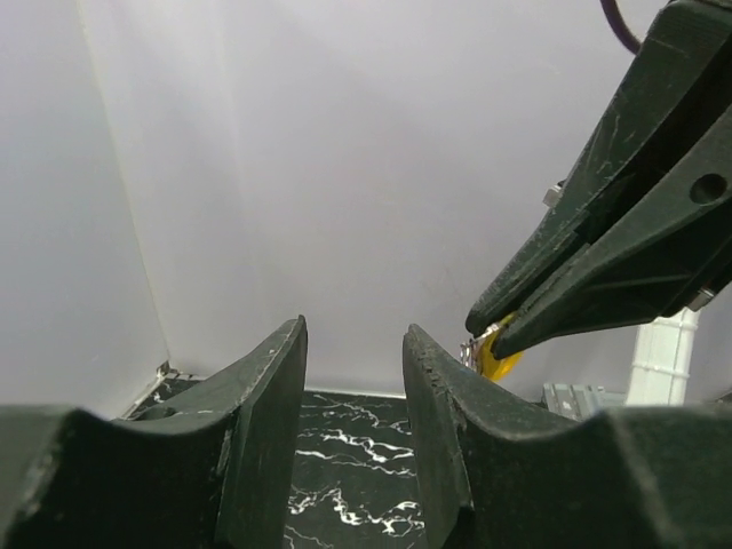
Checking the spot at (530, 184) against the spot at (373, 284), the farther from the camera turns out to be the spot at (373, 284).
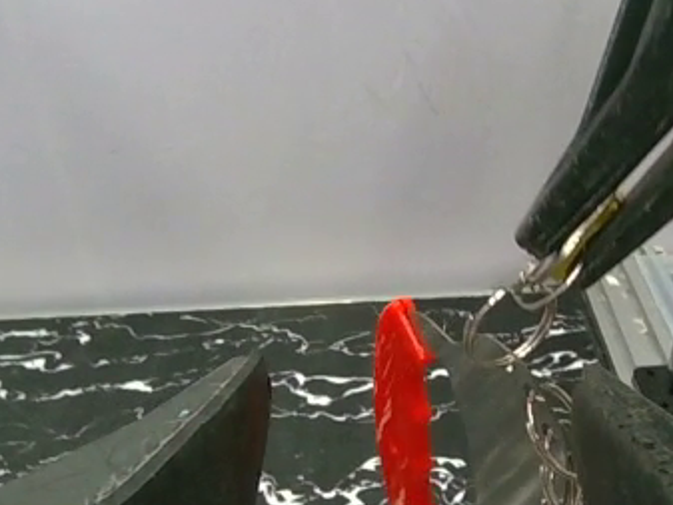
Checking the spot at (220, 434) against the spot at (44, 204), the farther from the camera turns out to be the spot at (44, 204).
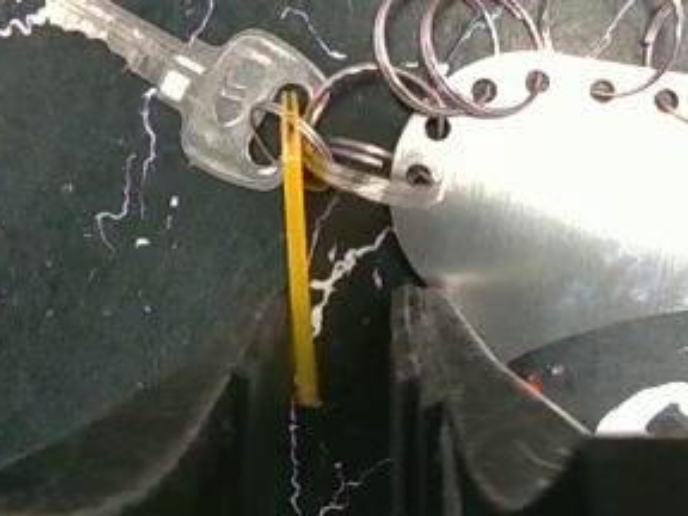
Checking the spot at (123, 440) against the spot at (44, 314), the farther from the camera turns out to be the spot at (44, 314).
